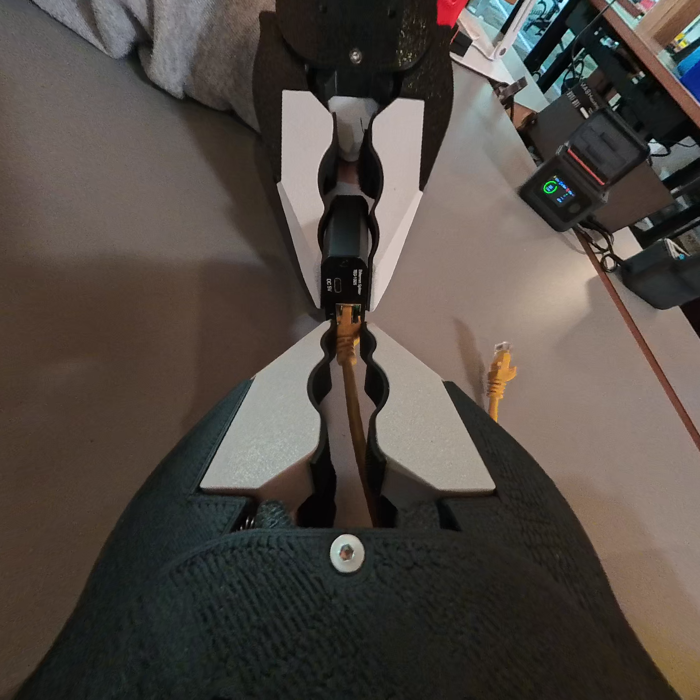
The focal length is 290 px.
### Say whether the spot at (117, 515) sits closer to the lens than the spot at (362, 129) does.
yes

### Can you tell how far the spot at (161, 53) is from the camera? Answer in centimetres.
17 cm

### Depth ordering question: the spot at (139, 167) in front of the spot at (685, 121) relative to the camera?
yes

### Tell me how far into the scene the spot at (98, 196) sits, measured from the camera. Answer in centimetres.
15 cm

